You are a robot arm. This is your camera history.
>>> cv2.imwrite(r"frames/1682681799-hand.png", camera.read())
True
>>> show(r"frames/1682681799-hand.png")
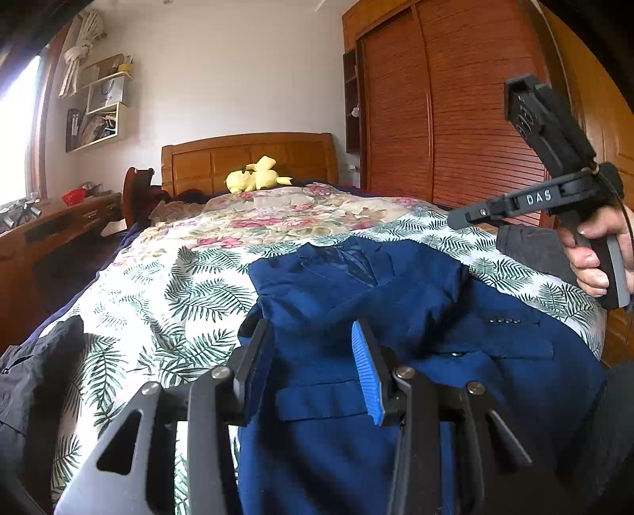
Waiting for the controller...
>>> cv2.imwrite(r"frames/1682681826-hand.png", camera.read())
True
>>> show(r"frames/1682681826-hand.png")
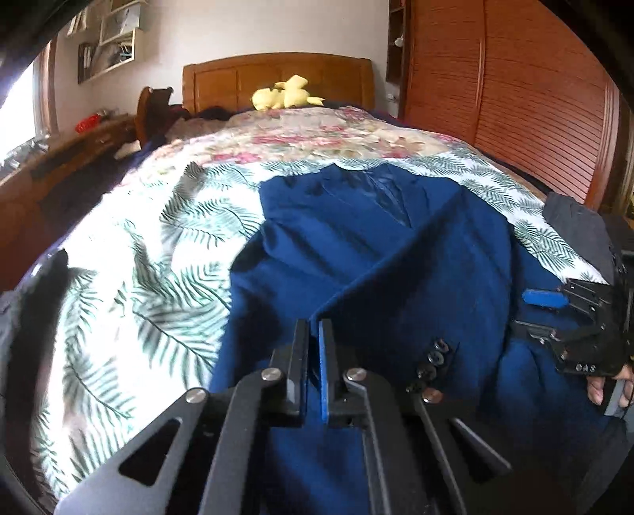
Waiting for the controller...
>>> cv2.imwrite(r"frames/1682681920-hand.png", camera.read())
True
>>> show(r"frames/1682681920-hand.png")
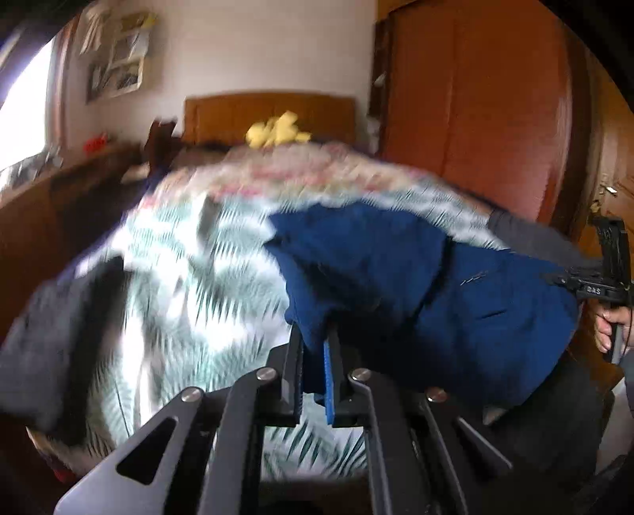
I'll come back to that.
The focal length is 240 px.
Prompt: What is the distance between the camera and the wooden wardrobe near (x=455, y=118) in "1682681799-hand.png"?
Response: 3.0 feet

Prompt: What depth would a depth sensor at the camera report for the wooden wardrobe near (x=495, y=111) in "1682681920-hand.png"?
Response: 2.4 feet

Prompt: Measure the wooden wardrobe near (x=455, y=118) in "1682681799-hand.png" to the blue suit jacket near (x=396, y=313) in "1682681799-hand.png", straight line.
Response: 3.7 feet

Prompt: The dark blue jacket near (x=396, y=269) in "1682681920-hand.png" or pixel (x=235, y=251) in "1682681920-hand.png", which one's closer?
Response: the dark blue jacket near (x=396, y=269) in "1682681920-hand.png"

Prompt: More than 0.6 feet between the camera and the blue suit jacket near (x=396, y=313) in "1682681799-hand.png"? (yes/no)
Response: yes

